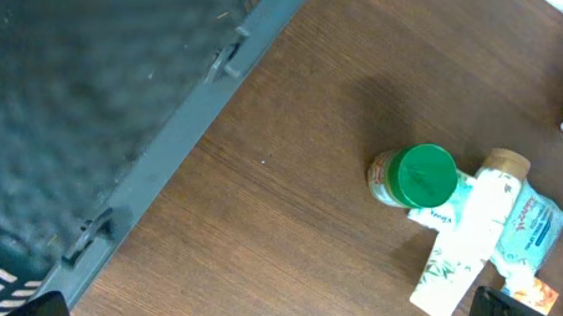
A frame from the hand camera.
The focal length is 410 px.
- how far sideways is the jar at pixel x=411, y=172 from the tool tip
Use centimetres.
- Best guess: 13.9cm to the right.
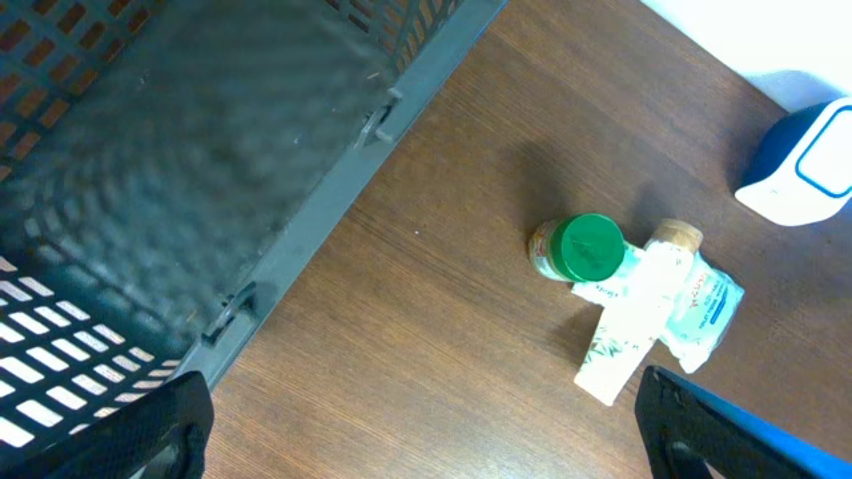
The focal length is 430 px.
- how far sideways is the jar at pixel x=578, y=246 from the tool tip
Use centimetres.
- Best guess: 14.1cm to the right.
